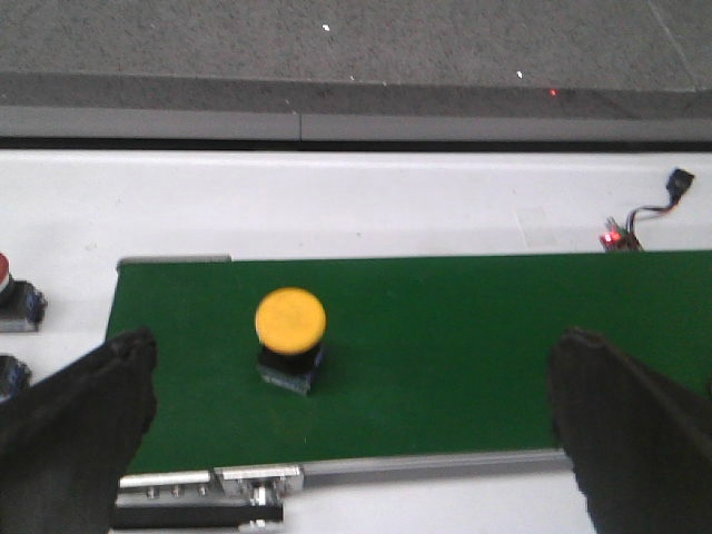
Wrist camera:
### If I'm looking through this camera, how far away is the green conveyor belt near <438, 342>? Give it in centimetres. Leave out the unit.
37.4

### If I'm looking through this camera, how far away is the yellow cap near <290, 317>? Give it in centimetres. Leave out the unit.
30.4

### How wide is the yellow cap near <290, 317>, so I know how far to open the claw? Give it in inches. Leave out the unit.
1.5

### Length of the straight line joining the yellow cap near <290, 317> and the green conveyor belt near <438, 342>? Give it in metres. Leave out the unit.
0.119

